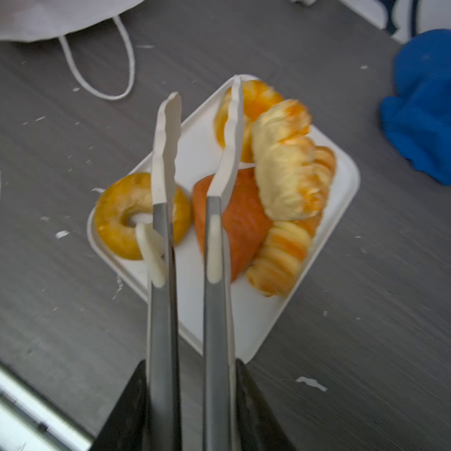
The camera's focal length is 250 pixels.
horizontal and vertical fingertip correction for the blue cloth at column 442, row 129 (centimetres; count left and down as positive) = [-33, -5]
the white tray at column 256, row 311 from gripper fingertips (centimetres) = 20
approach-axis distance from the gripper tips to the blue cloth at column 442, row 129 (centimetres) = 29
